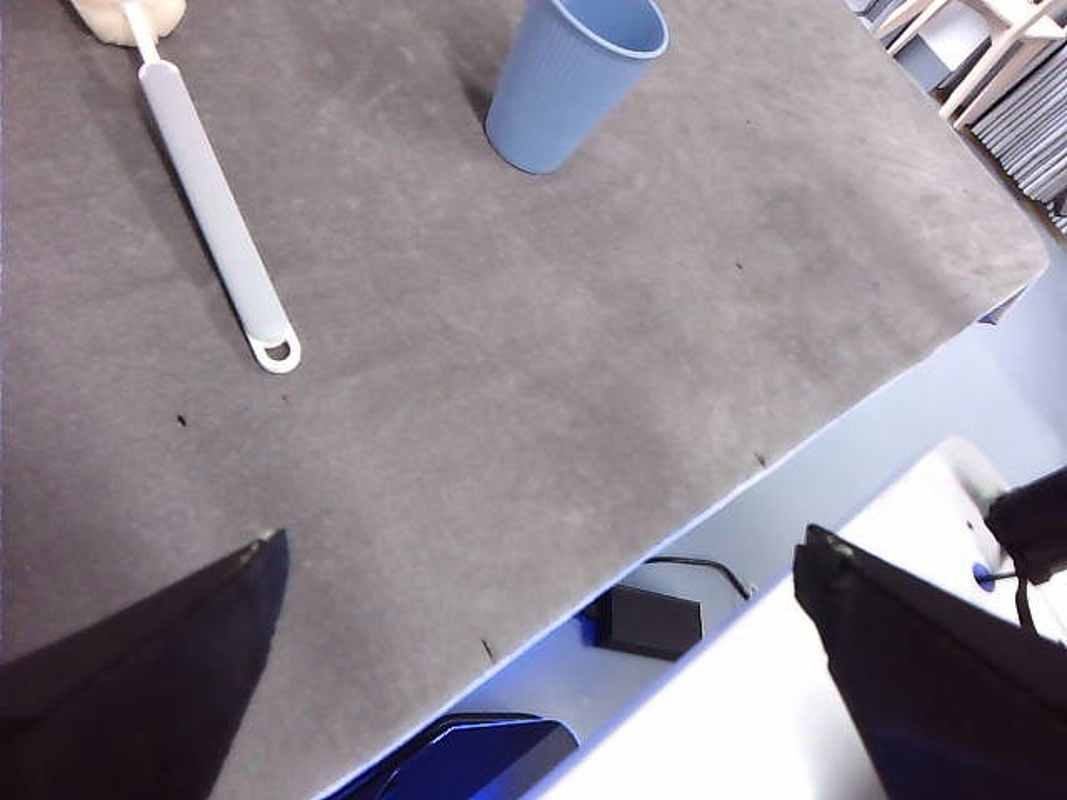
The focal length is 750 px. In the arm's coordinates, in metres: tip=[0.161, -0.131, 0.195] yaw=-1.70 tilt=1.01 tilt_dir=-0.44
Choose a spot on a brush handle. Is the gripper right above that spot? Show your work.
Brush handle: pixel (239, 262)
Going straight down, the gripper lands at: (318, 738)
Gap right in the picture ≈ -0.069 m
Gap up in the picture ≈ 0.191 m
Picture right, in the arm's axes = (cos(yaw), sin(yaw)) = (cos(-1.70), sin(-1.70)) = (-0.129, -0.992)
Picture up, in the arm's axes = (-sin(yaw), cos(yaw)) = (0.992, -0.129)
Move = gap right × picture right + gap up × picture up = -0.069 × (-0.129, -0.992) + 0.191 × (0.992, -0.129) = (0.198, 0.044) m
Goal = tip + move = (0.161, -0.131) + (0.198, 0.044) = (0.359, -0.087) m
Distance to move = √(0.198² + 0.044²) = 0.203 m
Lined up (within 0.02 m)? 0.203 ≥ 0.02, so no
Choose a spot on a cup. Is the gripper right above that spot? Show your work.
Cup: pixel (579, 50)
Going straight down, the gripper lands at: (318, 738)
Gap right in the picture ≈ 0.067 m
Gap up in the picture ≈ 0.336 m
Picture right, in the arm's axes = (cos(yaw), sin(yaw)) = (cos(-1.70), sin(-1.70)) = (-0.129, -0.992)
Picture up, in the arm's axes = (-sin(yaw), cos(yaw)) = (0.992, -0.129)
Move = gap right × picture right + gap up × picture up = 0.067 × (-0.129, -0.992) + 0.336 × (0.992, -0.129) = (0.325, -0.110) m
Goal = tip + move = (0.161, -0.131) + (0.325, -0.110) = (0.486, -0.241) m
Distance to move = √(0.325² + (-0.110)²) = 0.343 m
Lined up (within 0.02 m)? 0.343 ≥ 0.02, so no
